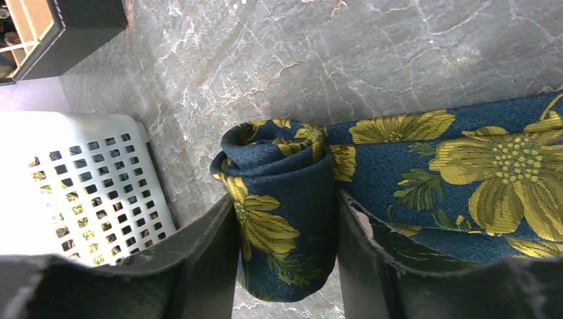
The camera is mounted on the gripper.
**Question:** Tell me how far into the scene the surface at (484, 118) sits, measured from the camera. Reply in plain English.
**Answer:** The surface at (484, 118) lies at roughly 9.9cm from the camera.

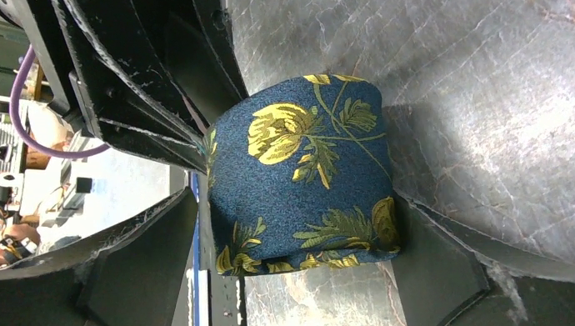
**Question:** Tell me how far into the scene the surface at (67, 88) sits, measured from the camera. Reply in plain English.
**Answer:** The surface at (67, 88) lies at roughly 16.5cm from the camera.

